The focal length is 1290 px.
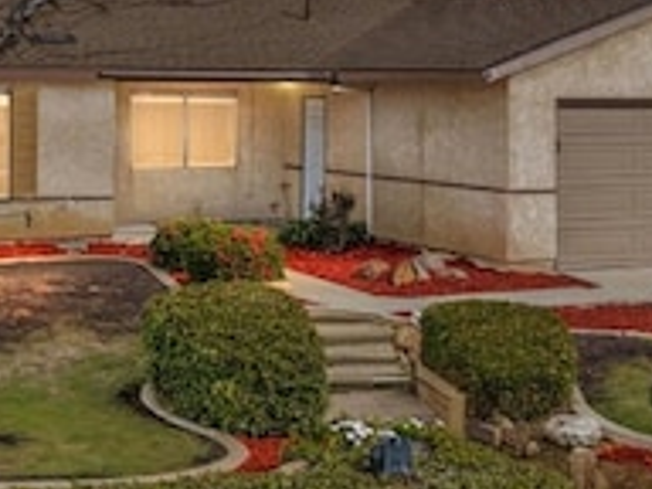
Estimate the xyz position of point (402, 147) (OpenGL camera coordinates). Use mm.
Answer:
(1218, 1572, -20722)

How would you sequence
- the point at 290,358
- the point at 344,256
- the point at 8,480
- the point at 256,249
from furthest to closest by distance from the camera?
the point at 344,256 → the point at 256,249 → the point at 290,358 → the point at 8,480

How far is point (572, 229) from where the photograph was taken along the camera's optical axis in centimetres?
1873

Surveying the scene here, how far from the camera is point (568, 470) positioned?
908 cm

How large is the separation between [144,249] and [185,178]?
145 inches

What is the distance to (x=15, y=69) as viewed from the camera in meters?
18.9

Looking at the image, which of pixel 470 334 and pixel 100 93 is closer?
pixel 470 334

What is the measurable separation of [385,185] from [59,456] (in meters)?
12.5

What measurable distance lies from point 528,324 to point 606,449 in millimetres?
1240

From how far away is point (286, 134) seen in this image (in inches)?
905

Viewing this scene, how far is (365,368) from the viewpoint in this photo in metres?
12.1

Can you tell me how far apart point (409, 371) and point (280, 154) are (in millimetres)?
11546

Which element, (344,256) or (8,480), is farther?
(344,256)

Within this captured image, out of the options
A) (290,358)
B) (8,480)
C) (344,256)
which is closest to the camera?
(8,480)

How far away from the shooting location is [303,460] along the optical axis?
8.11 meters

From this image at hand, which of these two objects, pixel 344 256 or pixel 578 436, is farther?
pixel 344 256

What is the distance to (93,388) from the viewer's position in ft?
36.5

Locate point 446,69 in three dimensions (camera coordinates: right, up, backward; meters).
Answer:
(1.72, 2.51, -18.38)

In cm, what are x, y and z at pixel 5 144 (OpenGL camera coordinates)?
(-497, 155, -1967)

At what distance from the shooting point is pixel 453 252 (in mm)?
19460

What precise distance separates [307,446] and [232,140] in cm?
1473

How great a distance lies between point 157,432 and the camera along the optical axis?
9.97 m

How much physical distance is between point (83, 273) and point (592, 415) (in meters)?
7.46
